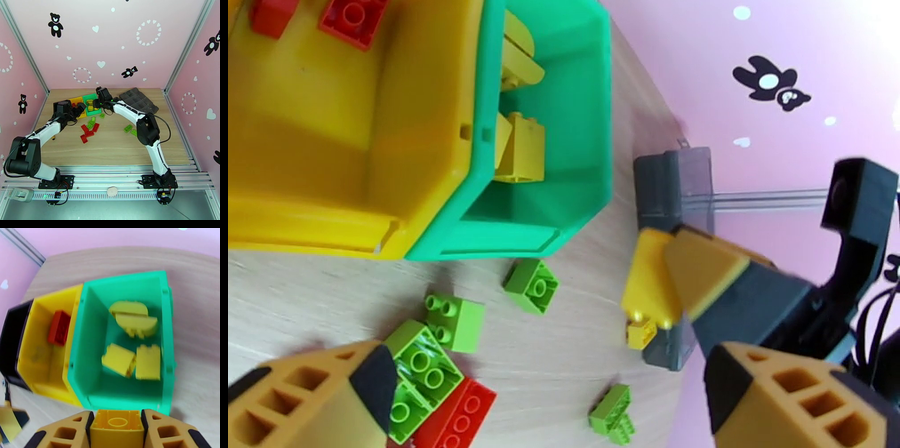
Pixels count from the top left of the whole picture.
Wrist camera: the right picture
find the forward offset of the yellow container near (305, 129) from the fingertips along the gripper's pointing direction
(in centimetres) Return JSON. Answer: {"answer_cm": 9.4}
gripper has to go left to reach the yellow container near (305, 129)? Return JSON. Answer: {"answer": true}
